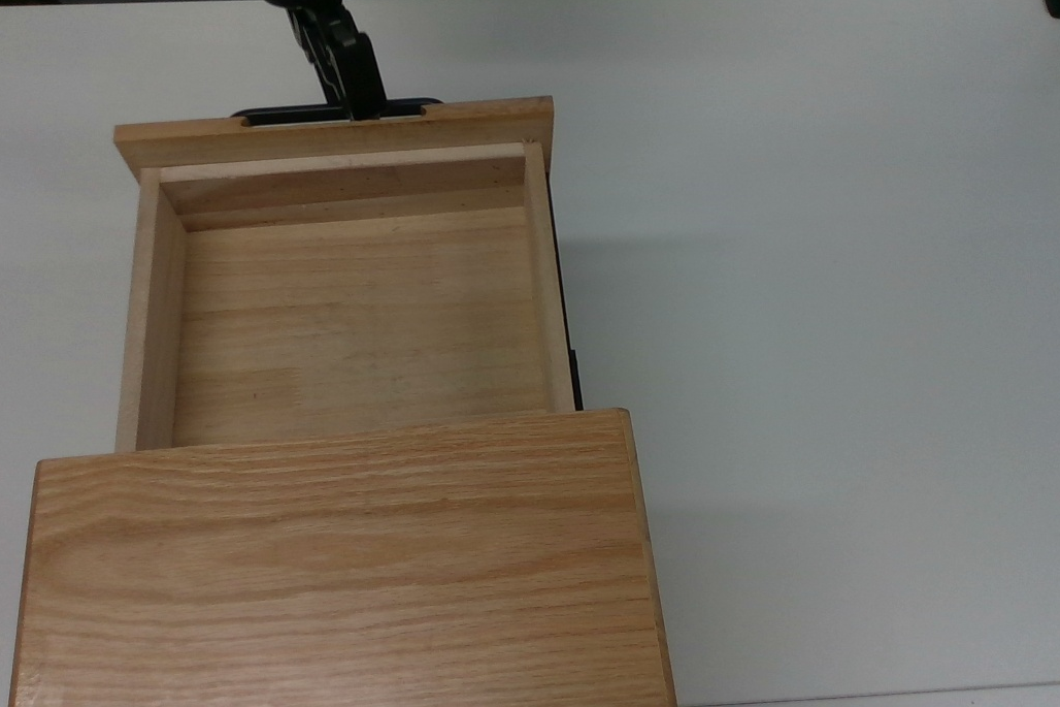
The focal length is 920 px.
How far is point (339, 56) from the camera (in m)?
0.616
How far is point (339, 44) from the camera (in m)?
0.614
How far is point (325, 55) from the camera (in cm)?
65.4
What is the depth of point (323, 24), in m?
0.630
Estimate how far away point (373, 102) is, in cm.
65.3
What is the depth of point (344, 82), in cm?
63.2
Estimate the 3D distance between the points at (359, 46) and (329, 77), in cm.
4.9
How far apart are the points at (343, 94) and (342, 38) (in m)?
0.050
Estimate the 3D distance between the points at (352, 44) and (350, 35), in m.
0.010
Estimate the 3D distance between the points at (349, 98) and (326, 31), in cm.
4.7
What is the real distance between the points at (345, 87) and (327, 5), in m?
0.054
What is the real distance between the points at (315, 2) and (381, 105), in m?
0.080
